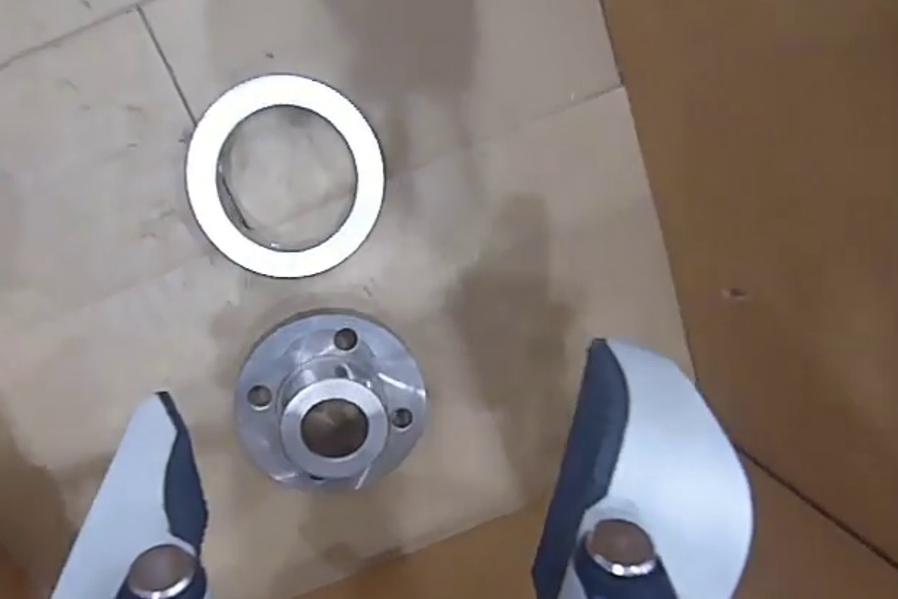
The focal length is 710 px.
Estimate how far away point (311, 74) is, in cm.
18.3
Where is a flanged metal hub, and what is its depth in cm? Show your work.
Pixel: (328, 392)
Edges: (235, 400), (427, 400)
Size in pixels = 427 - 235 = 192 px
Actual size ~ 5.5 cm
Distance = focal length * actual size / size in pixels = 710 * 5.5 / 192 = 20.3 cm
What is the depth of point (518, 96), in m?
0.193
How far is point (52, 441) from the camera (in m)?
0.205
